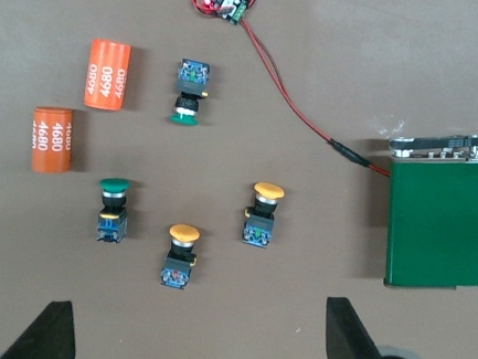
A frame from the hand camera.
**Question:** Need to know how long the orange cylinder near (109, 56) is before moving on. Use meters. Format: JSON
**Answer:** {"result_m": 0.081}

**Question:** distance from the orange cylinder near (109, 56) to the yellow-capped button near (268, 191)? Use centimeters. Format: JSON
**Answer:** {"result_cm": 25.3}

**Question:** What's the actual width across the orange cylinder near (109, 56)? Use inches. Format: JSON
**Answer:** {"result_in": 1.8}

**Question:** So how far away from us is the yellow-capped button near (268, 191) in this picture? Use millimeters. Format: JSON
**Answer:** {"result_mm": 538}

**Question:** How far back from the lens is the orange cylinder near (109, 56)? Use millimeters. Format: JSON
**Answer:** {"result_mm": 505}

